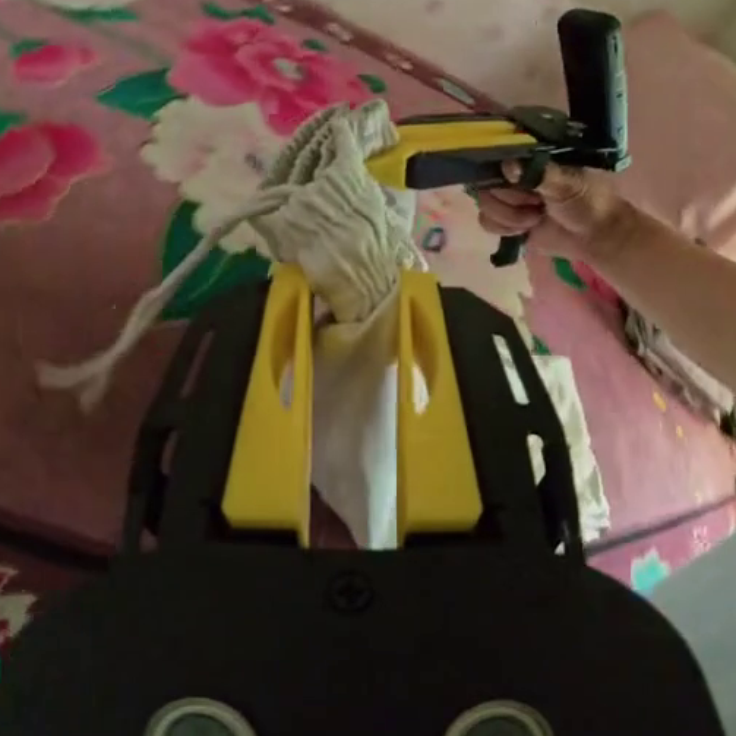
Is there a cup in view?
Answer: No, there is no cup in view.
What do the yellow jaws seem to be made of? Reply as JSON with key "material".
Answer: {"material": "plastic"}
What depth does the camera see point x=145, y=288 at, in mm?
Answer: 353 millimeters.
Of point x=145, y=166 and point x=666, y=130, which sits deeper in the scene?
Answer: Point x=666, y=130.
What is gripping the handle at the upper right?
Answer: It is a person's hand.
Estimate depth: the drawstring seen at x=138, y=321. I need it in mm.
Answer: 322 millimeters.
